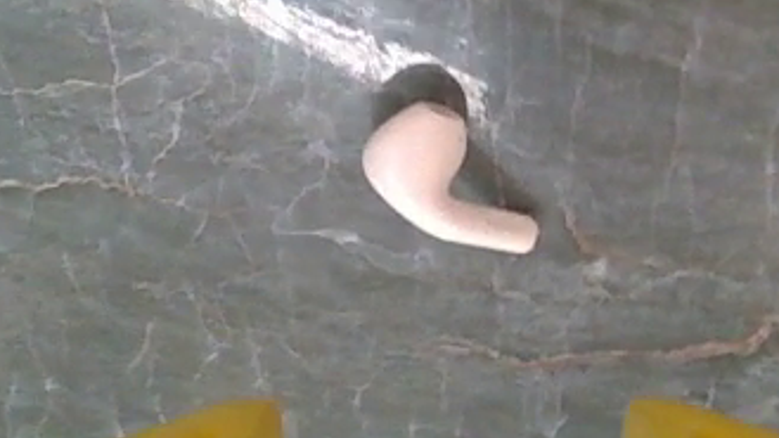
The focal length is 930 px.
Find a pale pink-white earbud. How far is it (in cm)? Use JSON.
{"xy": [410, 159], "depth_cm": 13.6}
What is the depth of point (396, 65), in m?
0.139
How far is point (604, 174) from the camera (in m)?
0.148
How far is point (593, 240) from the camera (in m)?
0.154
